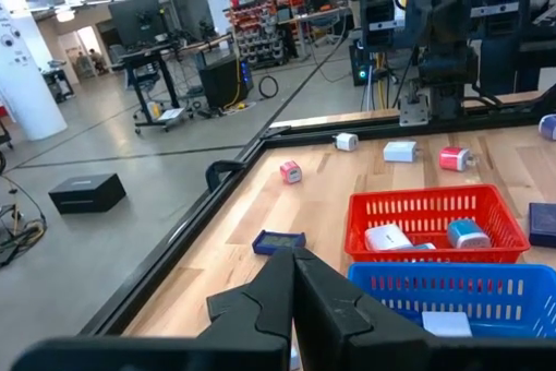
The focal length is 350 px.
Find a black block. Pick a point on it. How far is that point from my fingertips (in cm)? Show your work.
Where the fingertips would meet: pixel (292, 261), depth: about 11.0 cm
Black block: pixel (87, 194), depth: about 273.2 cm
Forward = object depth - fingertip depth = 273.2 - 11.0 = 262.2 cm
Right of the fingertips: about -134.4 cm
Down from the fingertips: about -5.7 cm
Distance = sqrt(forward^2 + right^2 + down^2) = sqrt(262.2^2 + (-134.4)^2 + (-5.7)^2) = 294.7 cm
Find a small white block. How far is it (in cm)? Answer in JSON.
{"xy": [444, 323], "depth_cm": 29.1}
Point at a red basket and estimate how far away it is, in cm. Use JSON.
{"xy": [422, 211], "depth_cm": 41.0}
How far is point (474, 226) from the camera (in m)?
0.369
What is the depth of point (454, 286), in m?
0.300
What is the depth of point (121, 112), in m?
5.255
